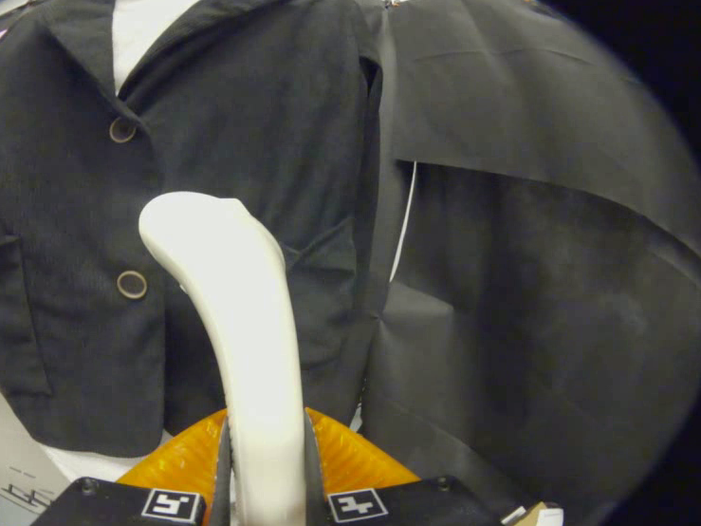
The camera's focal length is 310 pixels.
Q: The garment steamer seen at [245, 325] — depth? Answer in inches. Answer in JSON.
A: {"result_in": 4.4}
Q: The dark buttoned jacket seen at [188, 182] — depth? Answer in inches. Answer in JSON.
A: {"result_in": 7.0}
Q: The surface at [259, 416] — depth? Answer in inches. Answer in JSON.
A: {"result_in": 3.9}
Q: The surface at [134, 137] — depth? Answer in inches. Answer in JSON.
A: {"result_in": 5.6}
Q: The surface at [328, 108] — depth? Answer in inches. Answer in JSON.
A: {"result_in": 8.6}
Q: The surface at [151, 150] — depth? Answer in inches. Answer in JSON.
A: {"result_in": 6.0}
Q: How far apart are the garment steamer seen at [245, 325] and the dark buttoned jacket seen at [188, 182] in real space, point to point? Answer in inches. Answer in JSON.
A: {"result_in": 5.1}
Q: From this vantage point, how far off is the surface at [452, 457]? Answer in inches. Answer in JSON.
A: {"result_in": 28.6}
